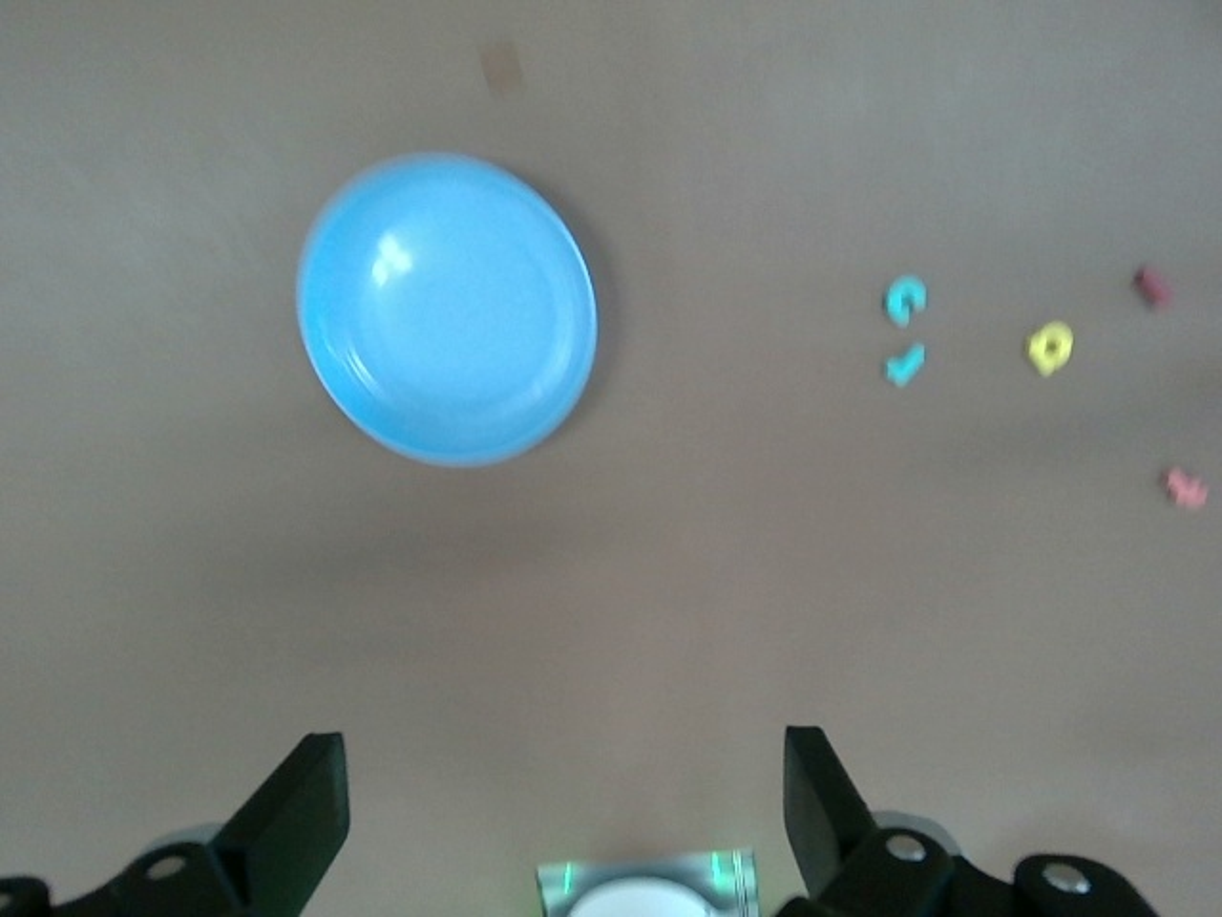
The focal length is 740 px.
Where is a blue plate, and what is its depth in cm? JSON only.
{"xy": [447, 310], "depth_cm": 50.7}
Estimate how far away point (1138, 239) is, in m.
0.481
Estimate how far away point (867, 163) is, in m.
0.473
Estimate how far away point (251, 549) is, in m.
0.573
